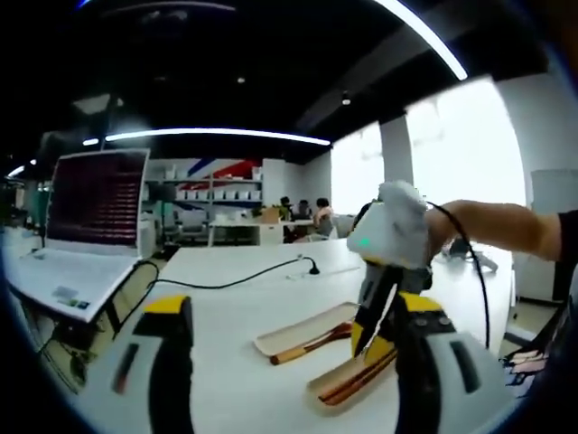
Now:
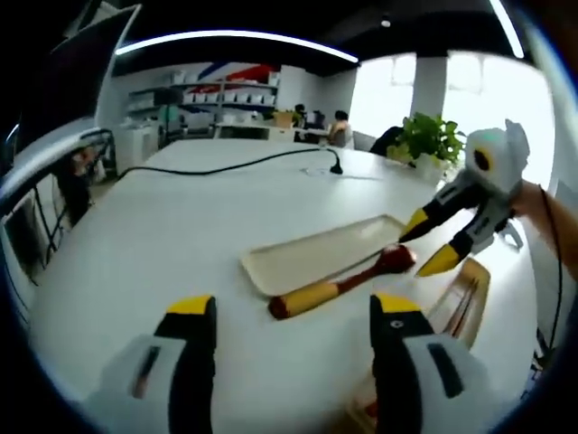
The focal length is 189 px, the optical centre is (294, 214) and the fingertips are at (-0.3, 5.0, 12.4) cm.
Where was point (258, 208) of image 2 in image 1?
[259, 312]
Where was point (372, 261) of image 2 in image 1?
[329, 333]
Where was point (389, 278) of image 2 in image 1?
[340, 341]
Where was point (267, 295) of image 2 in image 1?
[269, 355]
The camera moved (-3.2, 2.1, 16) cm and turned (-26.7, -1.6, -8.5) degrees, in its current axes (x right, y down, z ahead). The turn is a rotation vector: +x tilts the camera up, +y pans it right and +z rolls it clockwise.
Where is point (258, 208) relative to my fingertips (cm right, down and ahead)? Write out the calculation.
Match in image 1: (259, 312)
Lens distortion: too large to triangulate
Estimated depth ≈ 25.6 cm
Right of the camera = (x − centre x) × depth ÷ focal length = (258 − 294) × 25.6 ÷ 189 = -4.9 cm
Down from the camera = (y − centre y) × depth ÷ focal length = (208 − 214) × 25.6 ÷ 189 = -0.8 cm
From the fingertips = (right, down, depth) − fingertips = (-4.9, -0.8, 25.6) − (-0.3, 5.0, 12.4) = (-4.6, -5.8, 13.2) cm
Is that point where the fingertips would close? no
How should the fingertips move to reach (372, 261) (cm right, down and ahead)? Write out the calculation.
Match in image 1: (329, 333)
Lens distortion: large, but it has little effect on this depth
With the camera's turn undone = (329, 333) rotated by (26.7, 1.6, 8.5) degrees = (319, 236)
Parallax in x = 319 − 372 = -53 px
Pixels from centre = 319 − 294 = 25 px
Depth = (focal length × move right − pixels from centre × move ahead) ÷ parallax = (189 × (-3.2) − 25 × 16) ÷ (-53) = (-604.8 − 400) ÷ (-53) = -1004.8 ÷ (-53) = 19.0 cm
Right of the camera ≈ 8.5 cm
Down from the camera ≈ 5.1 cm
From the fingertips = (right, down, depth) − fingertips = (8.5, 5.1, 19.0) − (-0.3, 5.0, 12.4) = (8.8, 0.1, 6.6) cm
Is that point where the fingertips would close? no
